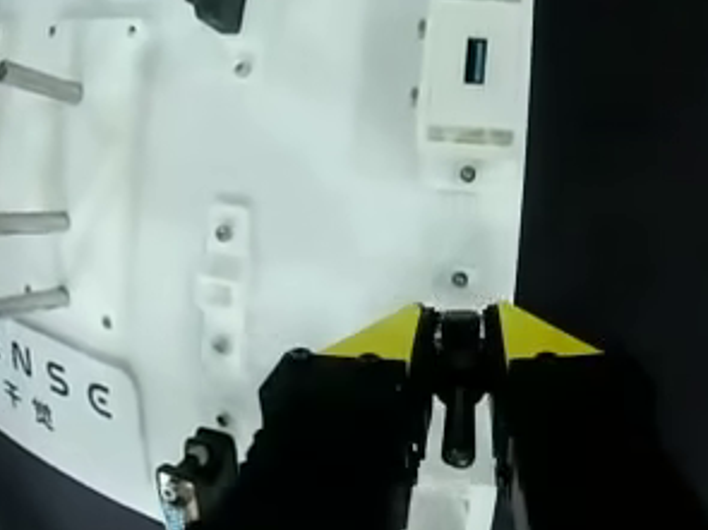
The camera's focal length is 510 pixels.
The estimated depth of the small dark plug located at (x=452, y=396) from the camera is 9.8 cm.
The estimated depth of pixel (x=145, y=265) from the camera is 17.9 cm.
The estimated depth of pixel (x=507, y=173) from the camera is 14.1 cm.
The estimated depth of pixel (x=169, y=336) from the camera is 18.0 cm.
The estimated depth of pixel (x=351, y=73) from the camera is 15.0 cm.
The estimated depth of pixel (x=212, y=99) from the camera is 16.4 cm.
